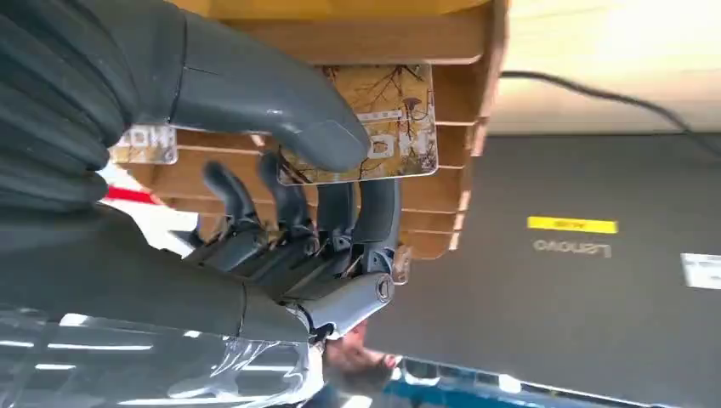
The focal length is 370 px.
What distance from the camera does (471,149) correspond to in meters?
0.19

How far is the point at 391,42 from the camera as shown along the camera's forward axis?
143 mm

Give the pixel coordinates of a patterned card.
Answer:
(400, 118)

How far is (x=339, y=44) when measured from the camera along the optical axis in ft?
0.48

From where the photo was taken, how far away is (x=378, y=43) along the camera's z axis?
143 millimetres

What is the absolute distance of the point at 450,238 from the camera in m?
0.27

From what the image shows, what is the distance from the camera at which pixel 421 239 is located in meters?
0.27

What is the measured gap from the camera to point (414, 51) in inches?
5.52
